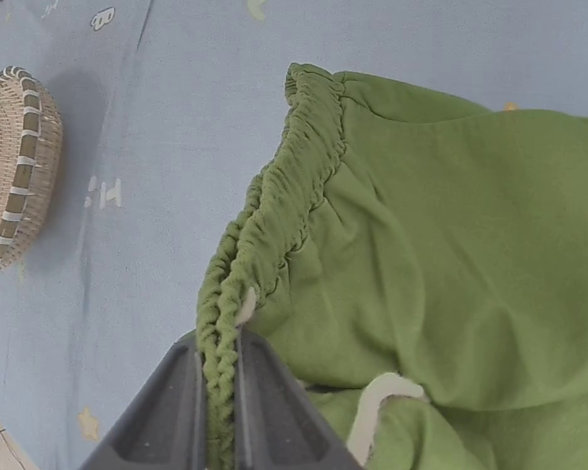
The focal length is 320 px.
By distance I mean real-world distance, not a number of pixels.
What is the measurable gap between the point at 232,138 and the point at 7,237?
0.245m

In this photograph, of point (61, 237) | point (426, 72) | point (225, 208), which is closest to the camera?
point (426, 72)

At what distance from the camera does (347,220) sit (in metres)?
0.170

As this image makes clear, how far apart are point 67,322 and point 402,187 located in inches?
12.82

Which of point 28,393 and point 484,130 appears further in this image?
point 28,393

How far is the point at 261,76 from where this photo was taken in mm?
231

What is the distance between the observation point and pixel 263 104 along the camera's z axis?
229 millimetres

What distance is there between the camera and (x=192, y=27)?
0.255 meters

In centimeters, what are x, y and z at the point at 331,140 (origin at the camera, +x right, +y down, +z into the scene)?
(2.1, -4.8, 16.5)

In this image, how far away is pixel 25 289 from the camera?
1.008 feet

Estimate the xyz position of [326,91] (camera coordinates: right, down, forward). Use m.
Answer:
(0.020, -0.077, 0.168)

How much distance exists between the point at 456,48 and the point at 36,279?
18.00 inches

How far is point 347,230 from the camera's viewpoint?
6.68 inches

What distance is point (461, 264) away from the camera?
0.170 meters

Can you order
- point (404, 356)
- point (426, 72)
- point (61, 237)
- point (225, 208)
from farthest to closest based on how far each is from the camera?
1. point (61, 237)
2. point (225, 208)
3. point (426, 72)
4. point (404, 356)

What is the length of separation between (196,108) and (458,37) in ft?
0.677

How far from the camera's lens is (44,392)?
286 mm

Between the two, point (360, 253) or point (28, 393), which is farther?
point (28, 393)

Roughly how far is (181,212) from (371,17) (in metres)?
0.208

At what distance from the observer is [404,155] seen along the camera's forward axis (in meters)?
0.178

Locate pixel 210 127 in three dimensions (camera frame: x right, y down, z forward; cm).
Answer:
(-6.5, -8.5, 24.2)

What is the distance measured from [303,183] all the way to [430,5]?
0.173 meters
